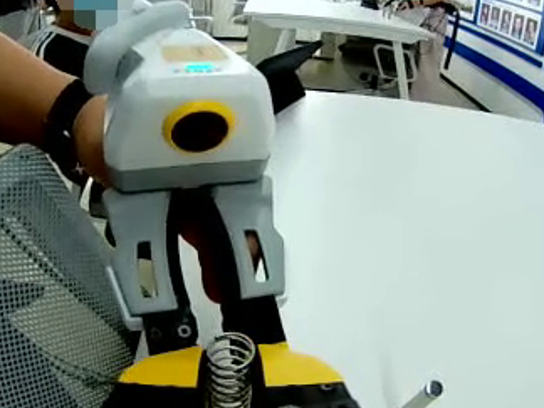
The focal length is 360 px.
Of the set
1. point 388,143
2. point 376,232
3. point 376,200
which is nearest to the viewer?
point 376,232

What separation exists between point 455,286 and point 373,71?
2323mm

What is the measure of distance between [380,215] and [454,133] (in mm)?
342

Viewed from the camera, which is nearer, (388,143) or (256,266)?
(256,266)

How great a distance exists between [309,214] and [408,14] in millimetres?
2513

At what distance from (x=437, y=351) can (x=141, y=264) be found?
0.244 m

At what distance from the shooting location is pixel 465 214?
40.7cm

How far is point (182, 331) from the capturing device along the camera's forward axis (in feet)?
0.454

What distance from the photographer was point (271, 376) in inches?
3.64

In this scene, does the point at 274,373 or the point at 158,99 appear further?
the point at 158,99

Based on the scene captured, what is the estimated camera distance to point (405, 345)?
0.261 m

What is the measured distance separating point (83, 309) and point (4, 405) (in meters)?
0.100

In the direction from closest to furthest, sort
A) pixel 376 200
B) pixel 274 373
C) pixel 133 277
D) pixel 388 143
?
pixel 274 373, pixel 133 277, pixel 376 200, pixel 388 143

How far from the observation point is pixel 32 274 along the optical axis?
0.192 metres

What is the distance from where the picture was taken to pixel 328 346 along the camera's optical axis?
25.9 centimetres

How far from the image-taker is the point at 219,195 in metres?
0.170

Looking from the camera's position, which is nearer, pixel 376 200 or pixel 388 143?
pixel 376 200

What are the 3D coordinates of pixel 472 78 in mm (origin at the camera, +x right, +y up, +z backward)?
(2154, 1267, -3136)

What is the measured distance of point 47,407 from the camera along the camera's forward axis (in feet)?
0.558

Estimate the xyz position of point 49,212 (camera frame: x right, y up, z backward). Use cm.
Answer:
(-15.0, -0.8, -20.7)

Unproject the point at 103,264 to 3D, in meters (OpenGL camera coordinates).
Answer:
(-0.129, -0.048, -0.249)

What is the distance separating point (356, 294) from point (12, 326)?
10.61 inches

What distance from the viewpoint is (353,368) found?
0.799ft
